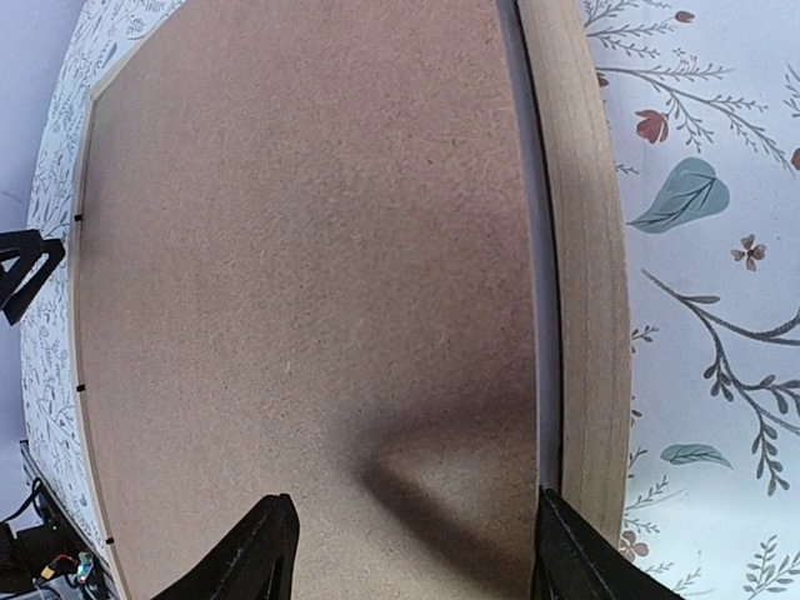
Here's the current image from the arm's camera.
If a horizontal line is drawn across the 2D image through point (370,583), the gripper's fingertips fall above it.
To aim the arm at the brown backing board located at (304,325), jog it 3.3 centimetres to the left and 2.1 centimetres up.
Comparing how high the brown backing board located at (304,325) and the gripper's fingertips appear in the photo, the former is higher.
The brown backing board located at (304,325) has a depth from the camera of 13.7 centimetres.
